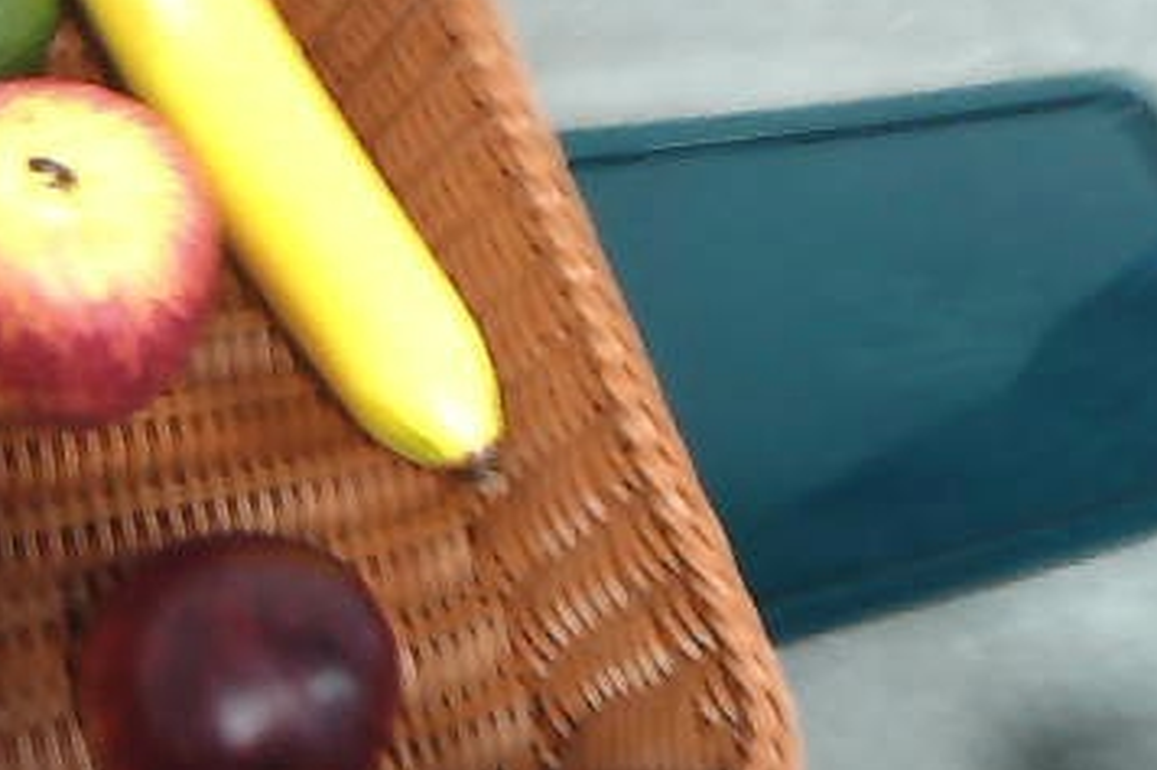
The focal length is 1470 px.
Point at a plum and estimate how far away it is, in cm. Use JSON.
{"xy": [232, 677], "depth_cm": 27.2}
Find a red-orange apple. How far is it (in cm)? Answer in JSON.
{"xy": [37, 245], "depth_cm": 28.6}
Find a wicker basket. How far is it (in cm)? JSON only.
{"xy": [654, 550], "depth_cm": 32.8}
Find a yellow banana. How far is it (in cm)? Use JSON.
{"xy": [242, 89], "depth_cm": 34.2}
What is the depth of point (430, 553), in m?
0.361
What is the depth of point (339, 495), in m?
0.359
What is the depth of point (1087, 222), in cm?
49.9
